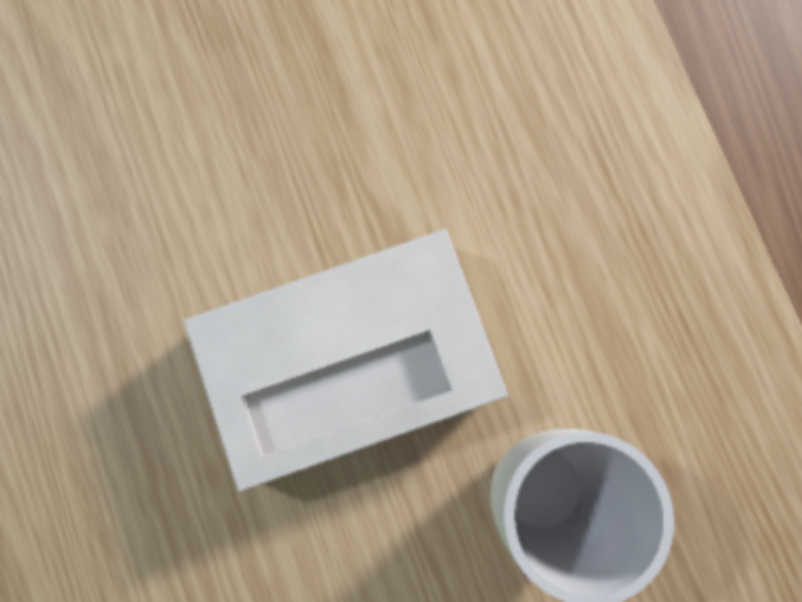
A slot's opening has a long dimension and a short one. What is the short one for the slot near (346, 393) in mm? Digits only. 28
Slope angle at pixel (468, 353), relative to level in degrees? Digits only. 0
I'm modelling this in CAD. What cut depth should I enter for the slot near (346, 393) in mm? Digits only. 10
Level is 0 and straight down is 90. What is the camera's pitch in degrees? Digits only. 84
